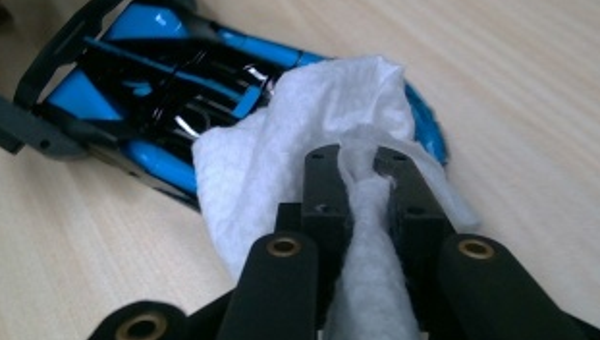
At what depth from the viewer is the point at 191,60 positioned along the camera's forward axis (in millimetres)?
148

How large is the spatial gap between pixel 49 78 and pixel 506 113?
0.166 meters

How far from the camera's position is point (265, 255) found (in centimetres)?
6.7

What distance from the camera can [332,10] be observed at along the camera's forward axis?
183mm

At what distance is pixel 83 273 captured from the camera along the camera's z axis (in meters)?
0.152

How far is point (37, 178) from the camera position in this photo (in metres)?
0.173

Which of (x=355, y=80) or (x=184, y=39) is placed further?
(x=184, y=39)

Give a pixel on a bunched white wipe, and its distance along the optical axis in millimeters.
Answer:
(309, 132), 98 millimeters

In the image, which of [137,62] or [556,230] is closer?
[556,230]

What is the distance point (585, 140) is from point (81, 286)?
0.181 metres

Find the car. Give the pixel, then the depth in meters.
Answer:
[164, 80], 0.146 meters

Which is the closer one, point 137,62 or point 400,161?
point 400,161

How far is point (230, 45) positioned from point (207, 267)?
0.256 feet

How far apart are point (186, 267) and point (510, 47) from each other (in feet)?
0.481

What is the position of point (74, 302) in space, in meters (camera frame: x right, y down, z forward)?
(-0.077, 0.045, 0.148)

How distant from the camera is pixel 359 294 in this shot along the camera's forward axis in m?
0.070

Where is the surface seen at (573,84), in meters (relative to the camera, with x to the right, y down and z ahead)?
(0.100, -0.031, 0.148)

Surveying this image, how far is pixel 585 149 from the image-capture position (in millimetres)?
138

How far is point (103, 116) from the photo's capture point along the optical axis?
0.473 feet
